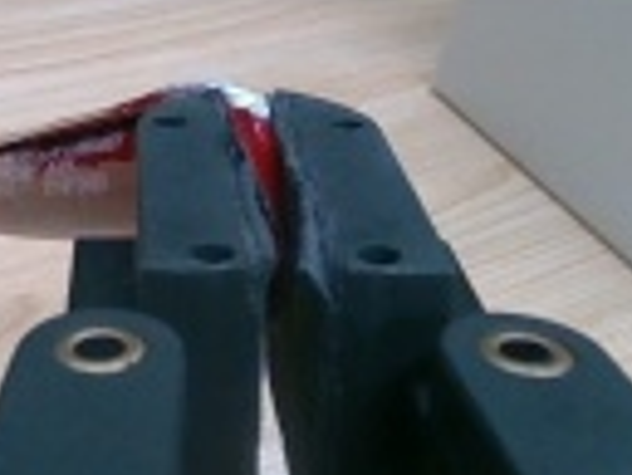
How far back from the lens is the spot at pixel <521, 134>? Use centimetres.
37.6
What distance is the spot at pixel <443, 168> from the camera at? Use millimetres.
372
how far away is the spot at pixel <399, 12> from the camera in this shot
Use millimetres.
455
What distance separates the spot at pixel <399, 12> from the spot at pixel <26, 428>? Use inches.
16.1
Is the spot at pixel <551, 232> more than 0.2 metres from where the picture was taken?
yes
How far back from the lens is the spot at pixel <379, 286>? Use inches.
3.1
